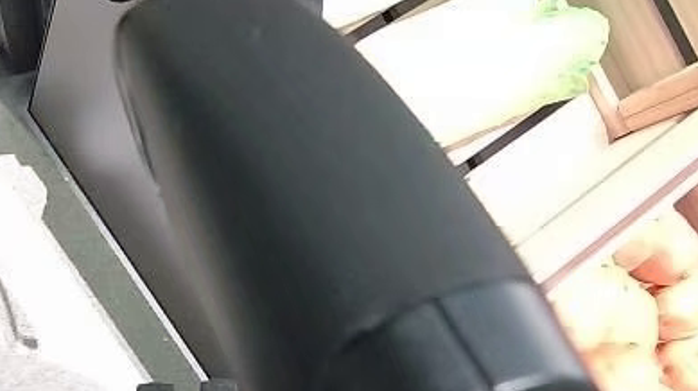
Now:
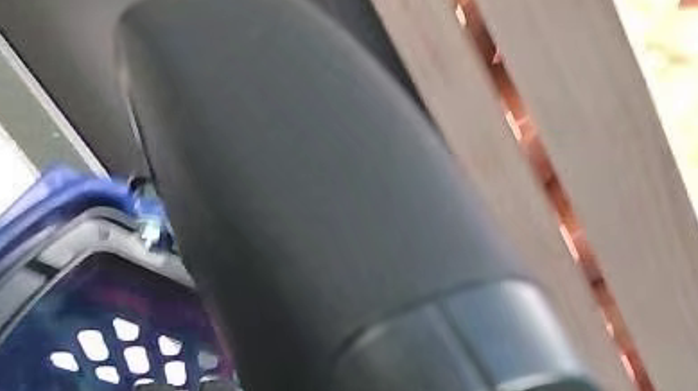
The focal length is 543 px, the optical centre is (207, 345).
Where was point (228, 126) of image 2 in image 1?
moved
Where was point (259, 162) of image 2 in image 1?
moved
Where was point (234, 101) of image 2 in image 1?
moved
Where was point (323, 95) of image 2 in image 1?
moved
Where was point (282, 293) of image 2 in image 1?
on the gripper
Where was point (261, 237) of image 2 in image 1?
on the gripper
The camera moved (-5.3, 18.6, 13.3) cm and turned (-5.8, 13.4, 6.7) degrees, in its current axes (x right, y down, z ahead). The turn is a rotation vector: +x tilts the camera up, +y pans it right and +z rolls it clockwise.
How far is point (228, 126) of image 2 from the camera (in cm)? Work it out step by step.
Match in image 1: it moved, so can't triangulate
Estimated depth ≈ 6.7 cm
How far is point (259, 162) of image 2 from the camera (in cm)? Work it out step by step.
Match in image 1: it moved, so can't triangulate
Estimated depth ≈ 6.4 cm
